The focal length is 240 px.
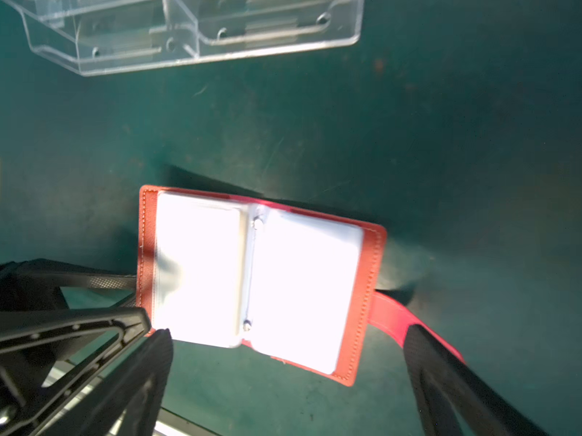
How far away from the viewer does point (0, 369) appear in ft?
0.380

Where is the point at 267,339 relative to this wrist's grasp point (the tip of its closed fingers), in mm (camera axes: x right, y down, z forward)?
(-12, 31, 76)

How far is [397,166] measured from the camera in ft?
0.478

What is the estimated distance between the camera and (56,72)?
0.174m

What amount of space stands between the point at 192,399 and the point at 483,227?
24.7 centimetres

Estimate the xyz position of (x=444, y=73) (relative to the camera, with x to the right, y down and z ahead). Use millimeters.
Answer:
(82, -72, 133)

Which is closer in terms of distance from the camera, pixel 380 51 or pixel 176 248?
pixel 380 51

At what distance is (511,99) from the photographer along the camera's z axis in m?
0.130

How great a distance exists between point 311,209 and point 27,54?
24.9cm

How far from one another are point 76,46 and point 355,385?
30.3 centimetres

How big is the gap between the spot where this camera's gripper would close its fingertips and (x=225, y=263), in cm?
7.2

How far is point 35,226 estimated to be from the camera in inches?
8.14

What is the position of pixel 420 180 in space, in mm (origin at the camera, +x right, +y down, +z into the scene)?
(74, -21, 145)

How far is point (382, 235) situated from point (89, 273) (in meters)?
0.191

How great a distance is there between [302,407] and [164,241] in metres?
0.153

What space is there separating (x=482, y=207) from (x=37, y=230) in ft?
1.118

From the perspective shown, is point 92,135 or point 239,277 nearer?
point 239,277

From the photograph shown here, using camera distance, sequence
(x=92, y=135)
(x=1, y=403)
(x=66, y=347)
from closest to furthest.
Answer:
1. (x=1, y=403)
2. (x=66, y=347)
3. (x=92, y=135)

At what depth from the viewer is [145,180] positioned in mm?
177

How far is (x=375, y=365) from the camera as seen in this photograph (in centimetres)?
17.2

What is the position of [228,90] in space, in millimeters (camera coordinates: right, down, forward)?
(-41, -77, 154)

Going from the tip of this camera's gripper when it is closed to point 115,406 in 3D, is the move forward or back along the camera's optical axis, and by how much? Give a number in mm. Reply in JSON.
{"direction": "back", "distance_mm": 29}

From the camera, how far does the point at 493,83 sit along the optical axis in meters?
0.130

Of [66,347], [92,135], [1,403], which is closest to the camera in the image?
[1,403]

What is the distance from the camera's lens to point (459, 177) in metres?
0.141

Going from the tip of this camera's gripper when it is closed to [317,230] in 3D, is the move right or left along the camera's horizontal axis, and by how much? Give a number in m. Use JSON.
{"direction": "right", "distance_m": 0.021}
